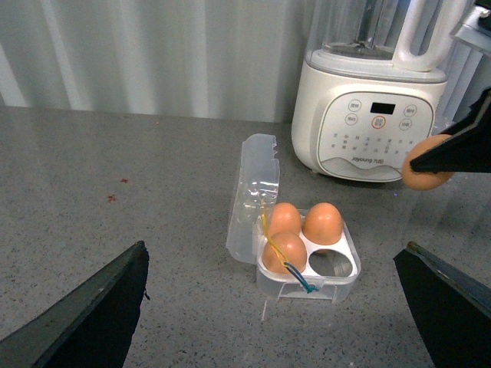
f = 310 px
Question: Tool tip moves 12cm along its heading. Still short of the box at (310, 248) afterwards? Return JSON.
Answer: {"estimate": true}

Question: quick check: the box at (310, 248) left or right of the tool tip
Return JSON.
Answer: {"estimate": "right"}

